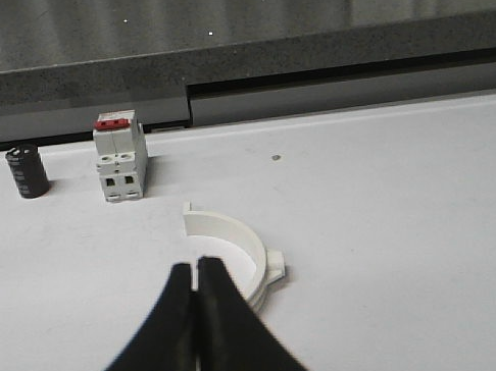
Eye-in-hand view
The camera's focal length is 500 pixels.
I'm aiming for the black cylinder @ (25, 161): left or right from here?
Left
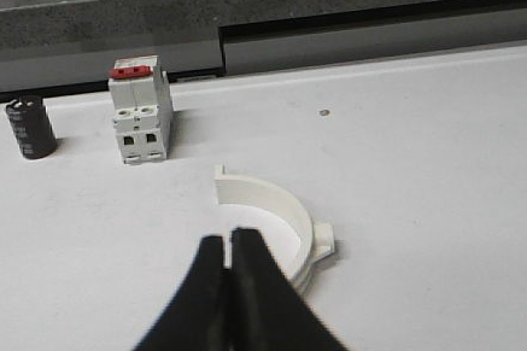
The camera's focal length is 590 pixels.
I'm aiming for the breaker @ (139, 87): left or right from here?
Left
